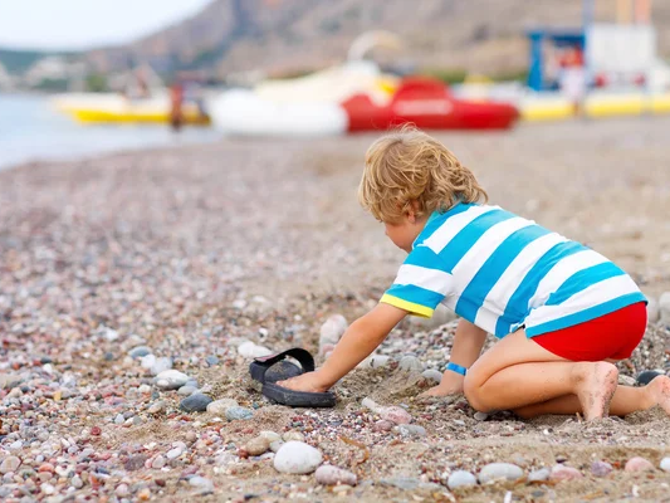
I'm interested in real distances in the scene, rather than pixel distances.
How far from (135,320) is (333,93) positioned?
1663 centimetres

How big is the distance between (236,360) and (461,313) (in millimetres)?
1145

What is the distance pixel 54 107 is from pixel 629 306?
2609 cm

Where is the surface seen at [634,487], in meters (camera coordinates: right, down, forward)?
(0.77, 0.60, 2.07)

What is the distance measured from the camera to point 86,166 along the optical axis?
11904mm

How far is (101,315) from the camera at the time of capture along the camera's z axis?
14.1ft

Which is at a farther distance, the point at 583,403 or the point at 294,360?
the point at 294,360

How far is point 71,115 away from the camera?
953 inches

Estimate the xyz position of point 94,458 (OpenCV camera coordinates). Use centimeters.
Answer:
(-73, 63, 248)

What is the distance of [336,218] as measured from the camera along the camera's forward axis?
23.7 ft

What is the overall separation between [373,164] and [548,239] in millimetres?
642

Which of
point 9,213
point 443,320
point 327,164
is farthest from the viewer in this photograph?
point 327,164

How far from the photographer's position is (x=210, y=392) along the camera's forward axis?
3.07 meters

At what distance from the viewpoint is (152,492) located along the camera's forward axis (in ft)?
7.25

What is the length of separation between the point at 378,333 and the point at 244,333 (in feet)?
4.31

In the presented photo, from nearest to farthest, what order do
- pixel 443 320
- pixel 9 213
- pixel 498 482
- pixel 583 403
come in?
pixel 498 482
pixel 583 403
pixel 443 320
pixel 9 213

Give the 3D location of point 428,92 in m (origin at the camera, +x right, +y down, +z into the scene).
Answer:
(1.92, -3.28, 16.74)

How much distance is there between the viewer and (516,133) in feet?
55.2

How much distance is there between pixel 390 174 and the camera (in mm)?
2761

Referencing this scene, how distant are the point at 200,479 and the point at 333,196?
20.8ft

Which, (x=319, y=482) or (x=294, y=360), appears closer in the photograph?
(x=319, y=482)

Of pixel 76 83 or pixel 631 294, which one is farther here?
pixel 76 83

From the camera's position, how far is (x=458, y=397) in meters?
2.97
